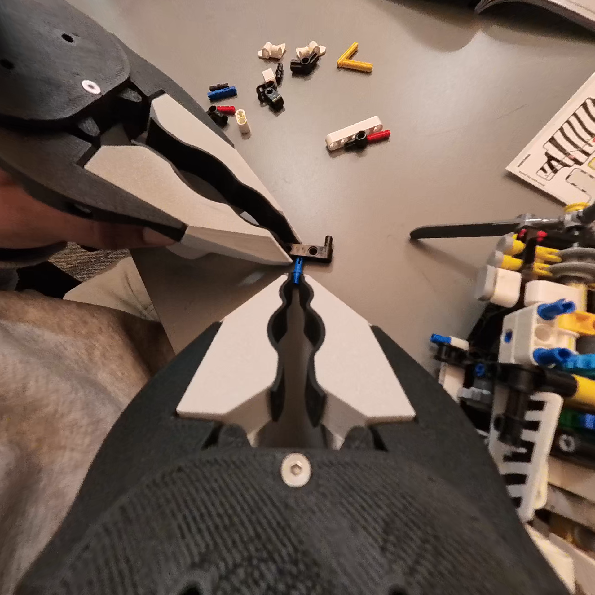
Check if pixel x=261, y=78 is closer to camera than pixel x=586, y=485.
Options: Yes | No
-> No
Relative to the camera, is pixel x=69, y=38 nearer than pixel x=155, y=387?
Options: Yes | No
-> No
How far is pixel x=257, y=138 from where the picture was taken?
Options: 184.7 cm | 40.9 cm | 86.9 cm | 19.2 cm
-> 19.2 cm
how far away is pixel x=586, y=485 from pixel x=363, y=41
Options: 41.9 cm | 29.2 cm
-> 29.2 cm
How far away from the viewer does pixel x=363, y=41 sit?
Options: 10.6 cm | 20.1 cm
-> 20.1 cm
